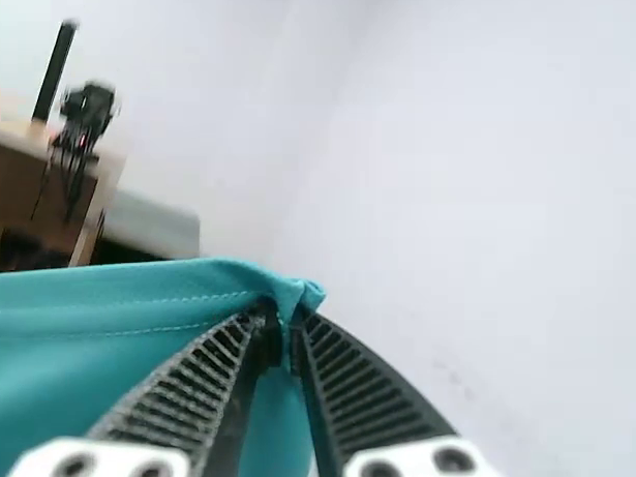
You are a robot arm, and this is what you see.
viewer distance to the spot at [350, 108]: 148.4 centimetres
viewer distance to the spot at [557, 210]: 69.1 centimetres
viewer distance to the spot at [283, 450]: 13.2 centimetres
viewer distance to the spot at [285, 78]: 163.0 centimetres
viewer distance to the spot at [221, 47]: 159.9 centimetres
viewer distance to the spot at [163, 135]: 163.1 centimetres
